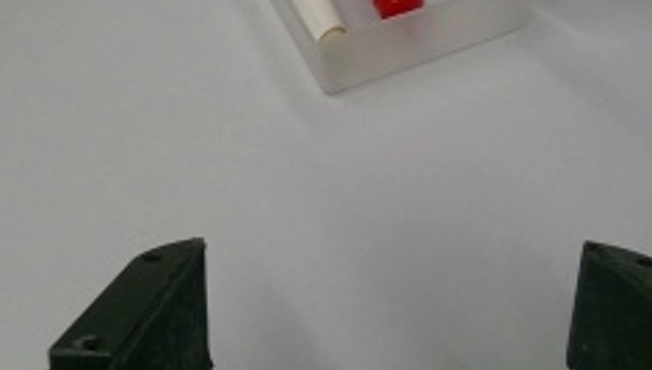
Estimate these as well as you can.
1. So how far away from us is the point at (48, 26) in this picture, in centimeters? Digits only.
23.1
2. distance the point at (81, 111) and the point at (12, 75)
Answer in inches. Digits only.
1.5
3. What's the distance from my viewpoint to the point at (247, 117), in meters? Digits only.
0.182
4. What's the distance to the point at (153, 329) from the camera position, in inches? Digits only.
2.9
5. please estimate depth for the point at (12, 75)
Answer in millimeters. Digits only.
214
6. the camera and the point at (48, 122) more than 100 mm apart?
yep
